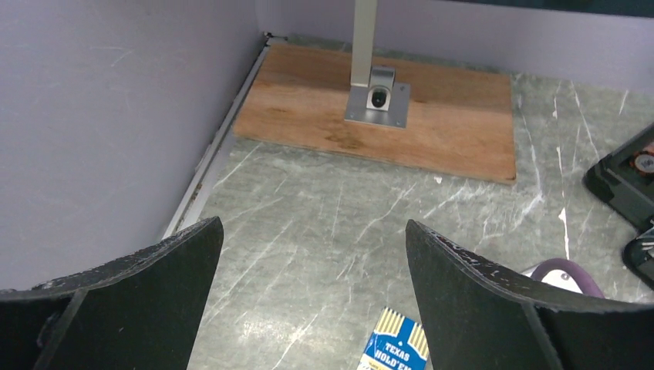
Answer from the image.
the spot at pixel (447, 95) z distance from camera - 22.2 inches
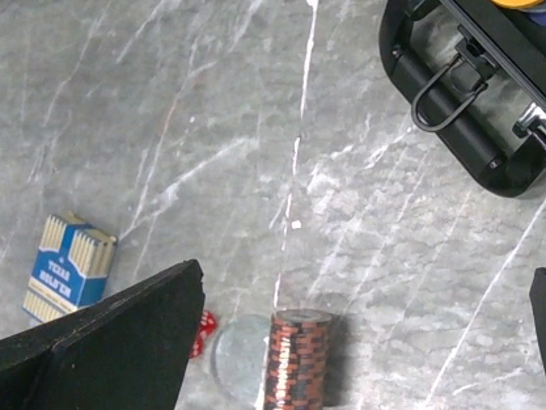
the spot at pixel (122, 321) z distance from camera - 4.5 inches
